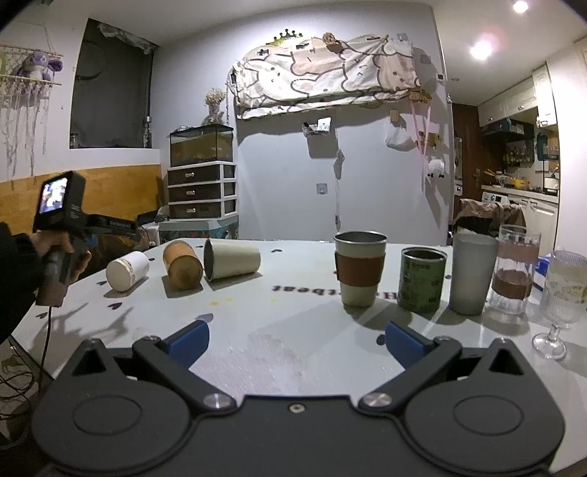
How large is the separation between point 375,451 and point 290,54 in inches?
61.17

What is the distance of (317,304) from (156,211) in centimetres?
142.0

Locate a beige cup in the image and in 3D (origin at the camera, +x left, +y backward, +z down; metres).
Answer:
(232, 259), at (0.127, -0.506, 0.009)

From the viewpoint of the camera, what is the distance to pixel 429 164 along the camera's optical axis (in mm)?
1153

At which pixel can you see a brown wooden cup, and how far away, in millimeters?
(182,265), 461 millimeters

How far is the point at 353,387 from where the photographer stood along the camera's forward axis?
23.8 centimetres

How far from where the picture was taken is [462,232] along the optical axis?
46.76 inches

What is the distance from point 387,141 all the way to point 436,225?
482 mm

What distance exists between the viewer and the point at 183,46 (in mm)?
1263

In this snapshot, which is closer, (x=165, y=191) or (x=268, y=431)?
(x=268, y=431)

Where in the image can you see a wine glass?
(561, 297)

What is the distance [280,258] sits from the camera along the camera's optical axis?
2.131ft

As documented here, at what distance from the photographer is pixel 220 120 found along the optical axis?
132.8 cm

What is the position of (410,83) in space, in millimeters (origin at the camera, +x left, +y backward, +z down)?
(-521, -1025, -804)

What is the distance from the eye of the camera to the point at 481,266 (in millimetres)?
316

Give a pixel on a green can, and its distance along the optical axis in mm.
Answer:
(422, 279), 358 mm

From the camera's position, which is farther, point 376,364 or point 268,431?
point 376,364

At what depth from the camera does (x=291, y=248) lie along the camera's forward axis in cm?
73.6

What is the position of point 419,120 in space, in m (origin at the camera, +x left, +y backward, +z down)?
(-0.575, -1.110, -0.645)

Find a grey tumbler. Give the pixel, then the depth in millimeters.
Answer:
(473, 273), 326 millimeters

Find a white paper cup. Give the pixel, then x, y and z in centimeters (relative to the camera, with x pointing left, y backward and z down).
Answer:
(127, 270), at (32.8, -44.4, 3.1)

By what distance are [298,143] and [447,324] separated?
1.195 metres

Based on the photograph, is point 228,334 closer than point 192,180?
Yes
